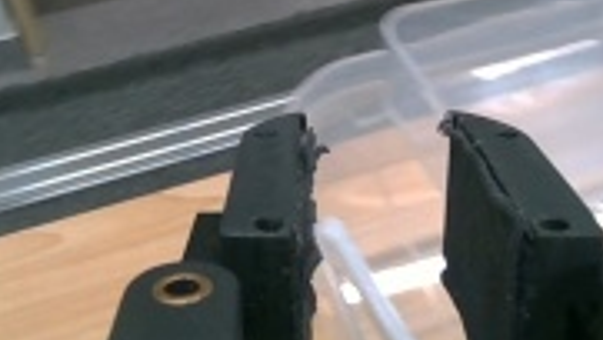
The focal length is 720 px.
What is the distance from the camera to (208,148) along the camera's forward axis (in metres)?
1.223

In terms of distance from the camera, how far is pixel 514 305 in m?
0.079

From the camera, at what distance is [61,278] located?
14.06 inches

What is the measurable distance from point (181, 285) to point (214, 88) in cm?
126.8

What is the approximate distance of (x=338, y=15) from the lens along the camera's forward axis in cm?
145.2

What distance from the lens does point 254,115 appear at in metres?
1.266

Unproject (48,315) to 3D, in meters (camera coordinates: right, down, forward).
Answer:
(-0.120, 0.068, 0.344)

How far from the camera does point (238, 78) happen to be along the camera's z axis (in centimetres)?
133.6

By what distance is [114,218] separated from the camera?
38.0 cm

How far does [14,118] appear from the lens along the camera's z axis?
1.278 meters

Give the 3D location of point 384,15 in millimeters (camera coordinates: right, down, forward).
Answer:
(169, -315, 1448)

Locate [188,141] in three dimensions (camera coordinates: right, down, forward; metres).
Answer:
(-0.192, -0.049, 1.227)

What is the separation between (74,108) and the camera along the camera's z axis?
1.292m
